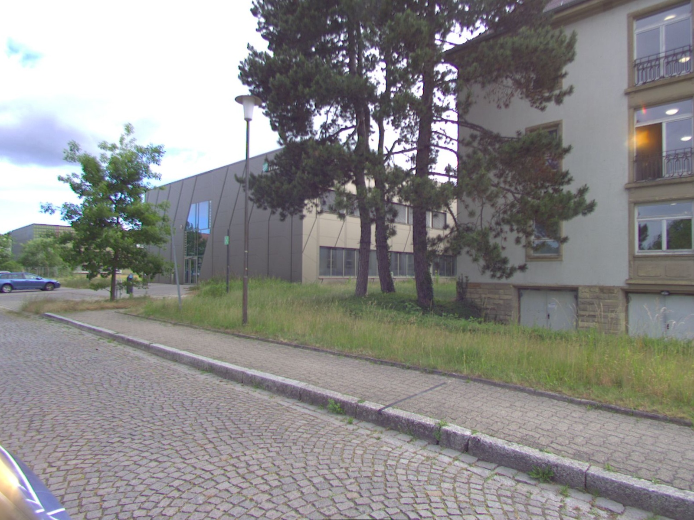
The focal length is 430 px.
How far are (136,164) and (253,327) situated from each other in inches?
472

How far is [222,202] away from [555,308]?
27.7 m

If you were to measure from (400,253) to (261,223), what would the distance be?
1189 centimetres

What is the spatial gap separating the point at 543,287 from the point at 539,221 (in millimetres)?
6200

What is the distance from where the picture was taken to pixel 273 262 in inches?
1235

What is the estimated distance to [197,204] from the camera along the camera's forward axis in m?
39.9

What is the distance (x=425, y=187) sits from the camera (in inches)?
456

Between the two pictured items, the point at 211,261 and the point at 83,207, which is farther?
the point at 211,261

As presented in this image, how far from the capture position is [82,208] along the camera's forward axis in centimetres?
1879

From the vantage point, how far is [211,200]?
3796cm

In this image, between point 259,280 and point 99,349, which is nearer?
point 99,349

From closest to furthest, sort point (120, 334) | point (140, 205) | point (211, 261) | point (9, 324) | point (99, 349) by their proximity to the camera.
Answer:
point (99, 349), point (120, 334), point (9, 324), point (140, 205), point (211, 261)

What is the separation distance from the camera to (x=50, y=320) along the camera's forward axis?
14.8 meters

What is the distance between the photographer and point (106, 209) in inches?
670

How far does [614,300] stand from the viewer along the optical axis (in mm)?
15944

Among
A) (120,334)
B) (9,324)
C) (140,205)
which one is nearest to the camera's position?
(120,334)

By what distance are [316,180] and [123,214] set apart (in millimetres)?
10138

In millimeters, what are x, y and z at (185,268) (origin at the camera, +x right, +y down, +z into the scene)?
(-15073, 800, 41191)

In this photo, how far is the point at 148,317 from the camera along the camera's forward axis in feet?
43.8

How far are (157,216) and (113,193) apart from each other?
7.44 ft

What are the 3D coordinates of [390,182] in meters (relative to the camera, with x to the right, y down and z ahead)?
(1.23, -2.12, 12.20)

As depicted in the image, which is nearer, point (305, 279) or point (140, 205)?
point (140, 205)

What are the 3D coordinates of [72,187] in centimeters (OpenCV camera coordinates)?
(-1175, -301, 1905)
